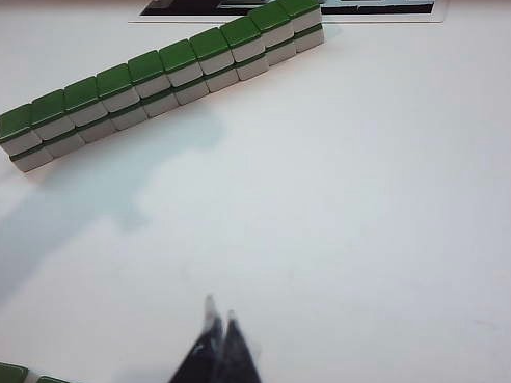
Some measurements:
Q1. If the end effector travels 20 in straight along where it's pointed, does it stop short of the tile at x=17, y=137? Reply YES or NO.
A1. NO

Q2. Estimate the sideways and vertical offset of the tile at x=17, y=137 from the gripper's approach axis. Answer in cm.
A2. left 22.7, down 14.8

